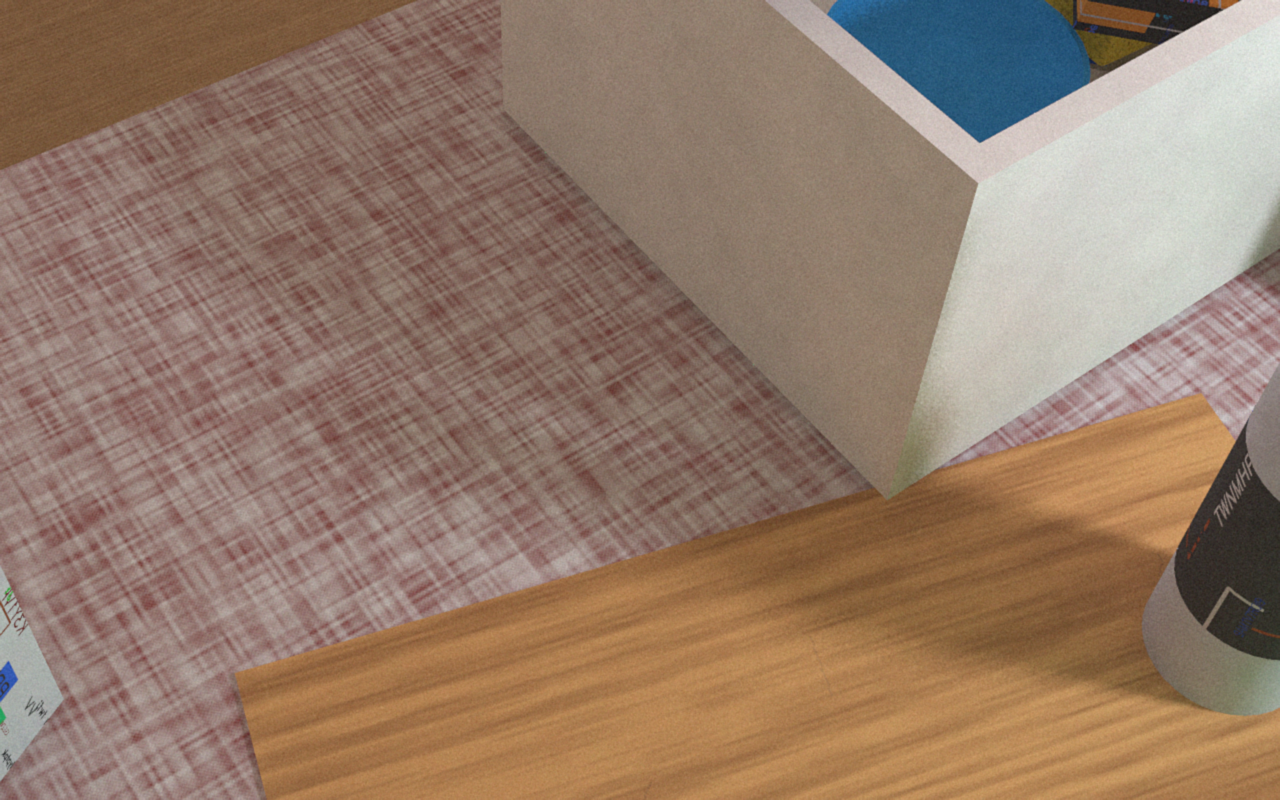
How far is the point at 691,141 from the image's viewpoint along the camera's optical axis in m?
0.64

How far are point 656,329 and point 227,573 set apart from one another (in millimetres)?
198

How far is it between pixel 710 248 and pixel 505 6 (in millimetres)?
144

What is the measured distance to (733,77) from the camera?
0.60 meters

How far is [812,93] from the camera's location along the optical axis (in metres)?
0.56

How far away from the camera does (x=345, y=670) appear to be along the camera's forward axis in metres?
0.59

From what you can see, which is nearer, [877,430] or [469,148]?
[877,430]

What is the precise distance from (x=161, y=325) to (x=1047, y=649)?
0.37 m

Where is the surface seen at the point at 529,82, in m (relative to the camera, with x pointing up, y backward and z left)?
(0.137, -0.732, 0.048)

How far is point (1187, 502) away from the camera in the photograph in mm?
652

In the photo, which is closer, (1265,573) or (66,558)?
(1265,573)

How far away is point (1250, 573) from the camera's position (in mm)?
540

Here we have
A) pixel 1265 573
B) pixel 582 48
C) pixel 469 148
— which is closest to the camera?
pixel 1265 573

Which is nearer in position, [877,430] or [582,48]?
[877,430]

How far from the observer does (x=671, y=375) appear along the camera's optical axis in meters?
0.68

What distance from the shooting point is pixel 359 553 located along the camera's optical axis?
62.3 cm

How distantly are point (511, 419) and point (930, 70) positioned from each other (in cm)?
27.3

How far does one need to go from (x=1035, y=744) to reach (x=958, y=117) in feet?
1.00

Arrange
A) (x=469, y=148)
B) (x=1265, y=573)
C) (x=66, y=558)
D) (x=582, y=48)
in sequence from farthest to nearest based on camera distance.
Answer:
(x=469, y=148)
(x=582, y=48)
(x=66, y=558)
(x=1265, y=573)

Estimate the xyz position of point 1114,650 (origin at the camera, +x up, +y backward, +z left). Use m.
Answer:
(-0.090, -0.611, -0.171)

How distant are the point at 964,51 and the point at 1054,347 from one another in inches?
8.11

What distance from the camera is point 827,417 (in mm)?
654

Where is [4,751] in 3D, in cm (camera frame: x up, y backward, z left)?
(-11.5, -55.7, 20.8)
